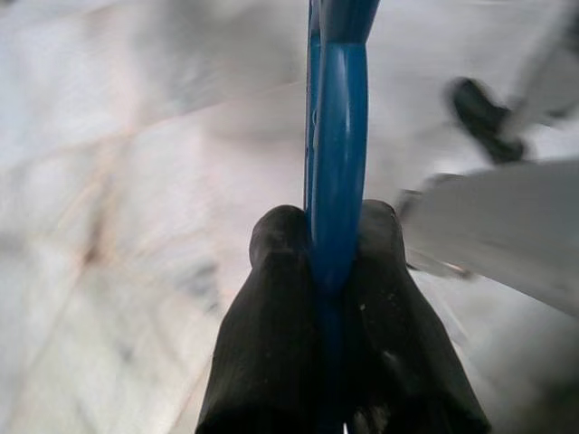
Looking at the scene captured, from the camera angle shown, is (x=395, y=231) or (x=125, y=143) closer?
(x=395, y=231)

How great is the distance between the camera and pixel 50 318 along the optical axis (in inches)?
28.91

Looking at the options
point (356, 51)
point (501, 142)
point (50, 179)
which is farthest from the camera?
point (50, 179)

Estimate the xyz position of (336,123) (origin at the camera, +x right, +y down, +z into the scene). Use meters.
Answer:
(0.007, -0.016, 0.062)

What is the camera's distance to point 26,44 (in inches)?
30.42

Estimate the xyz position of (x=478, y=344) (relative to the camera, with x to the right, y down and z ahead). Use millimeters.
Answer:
(361, 245, 708)

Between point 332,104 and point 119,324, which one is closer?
point 332,104

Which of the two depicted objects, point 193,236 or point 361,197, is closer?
point 361,197

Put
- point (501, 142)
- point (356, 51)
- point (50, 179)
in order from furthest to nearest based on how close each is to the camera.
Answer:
point (50, 179) → point (501, 142) → point (356, 51)

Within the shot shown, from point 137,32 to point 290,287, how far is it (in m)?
0.83

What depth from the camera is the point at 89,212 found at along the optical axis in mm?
713

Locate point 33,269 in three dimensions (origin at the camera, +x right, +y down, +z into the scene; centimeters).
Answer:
(-52.5, 10.3, 73.5)

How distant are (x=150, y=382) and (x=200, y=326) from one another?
0.503ft

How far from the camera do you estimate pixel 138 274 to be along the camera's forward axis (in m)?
0.70

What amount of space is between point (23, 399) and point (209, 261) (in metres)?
0.50

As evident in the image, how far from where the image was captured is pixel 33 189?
0.74 m

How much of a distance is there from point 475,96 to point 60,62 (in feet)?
2.70

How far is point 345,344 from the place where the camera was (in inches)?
2.48

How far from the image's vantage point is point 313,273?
0.228 ft

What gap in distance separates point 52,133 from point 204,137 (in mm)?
334

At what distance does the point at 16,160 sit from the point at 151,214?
1.065 ft

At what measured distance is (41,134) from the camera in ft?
2.44

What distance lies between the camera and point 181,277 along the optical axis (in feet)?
2.29
